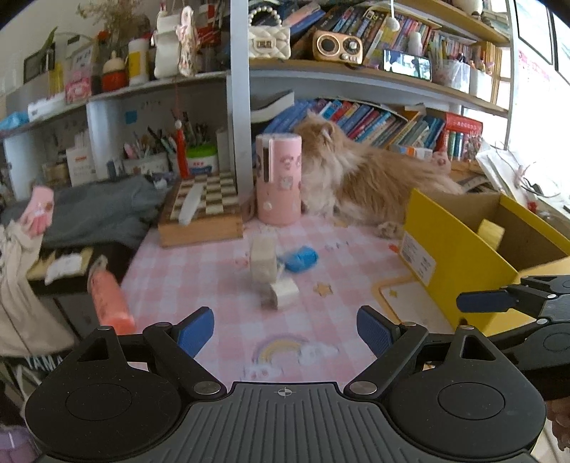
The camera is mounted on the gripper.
Question: The fluffy orange cat at (367, 181) and the orange-pink tube at (108, 299): distance (centimetres)?
Answer: 47.2

Question: Find the depth of the yellow cardboard box at (452, 263). (in centimetres)
Answer: 27.7

Question: How far from the camera would you say the pink cylinder at (280, 177) is (centimetres)?
Answer: 44.6

Question: Give me the range from the camera to the fluffy orange cat at (367, 181). (in centimetres)
Answer: 49.2

Question: please estimate depth for the white charger plug at (281, 294)
(in centimetres)
Answer: 29.8

Question: I'd like the distance from the camera to the checkered wooden box at (202, 210). (in centimetres)
Answer: 43.9

Question: Compute the depth of the pink checked desk mat at (213, 285) in camera coordinates. (in centimetres)
Answer: 34.7

Question: From this vantage point, how far off is the beige block at (263, 259) (centimetres)?
Answer: 30.6

